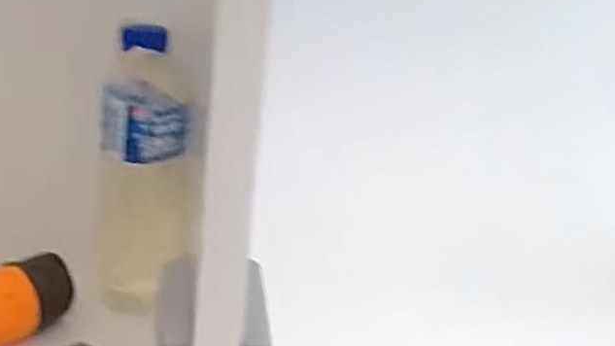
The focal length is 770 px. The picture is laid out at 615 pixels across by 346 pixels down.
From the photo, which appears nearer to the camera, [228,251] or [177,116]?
[228,251]

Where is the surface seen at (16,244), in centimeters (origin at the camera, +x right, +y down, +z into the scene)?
(-22.7, 5.6, 61.0)

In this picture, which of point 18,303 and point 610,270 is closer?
point 18,303

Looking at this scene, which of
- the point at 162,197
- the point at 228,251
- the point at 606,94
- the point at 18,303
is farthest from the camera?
the point at 606,94

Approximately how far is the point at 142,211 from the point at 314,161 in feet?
0.459

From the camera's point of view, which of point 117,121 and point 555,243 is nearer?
point 117,121

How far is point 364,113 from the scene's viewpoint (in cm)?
60.2

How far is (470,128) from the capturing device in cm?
63.3

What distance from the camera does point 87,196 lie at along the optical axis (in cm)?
57.6

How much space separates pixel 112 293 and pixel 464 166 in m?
0.300

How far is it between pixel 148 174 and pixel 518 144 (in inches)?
12.02

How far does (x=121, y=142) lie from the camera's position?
1.720ft

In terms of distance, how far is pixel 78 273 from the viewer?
0.620 meters

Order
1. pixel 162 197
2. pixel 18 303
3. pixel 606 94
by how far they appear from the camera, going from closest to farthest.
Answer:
pixel 18 303
pixel 162 197
pixel 606 94

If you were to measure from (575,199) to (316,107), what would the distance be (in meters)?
0.248

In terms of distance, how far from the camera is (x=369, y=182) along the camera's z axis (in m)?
0.635

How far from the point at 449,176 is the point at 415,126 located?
59 mm

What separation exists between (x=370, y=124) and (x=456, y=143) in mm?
79

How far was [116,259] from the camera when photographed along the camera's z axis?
611 mm

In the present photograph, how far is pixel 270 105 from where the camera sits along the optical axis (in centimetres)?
58.2

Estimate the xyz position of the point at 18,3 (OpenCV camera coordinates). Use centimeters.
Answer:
(-17.5, -10.3, 47.0)

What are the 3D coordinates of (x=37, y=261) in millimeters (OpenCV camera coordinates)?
(-185, 61, 536)

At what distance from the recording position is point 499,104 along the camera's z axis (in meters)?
0.622
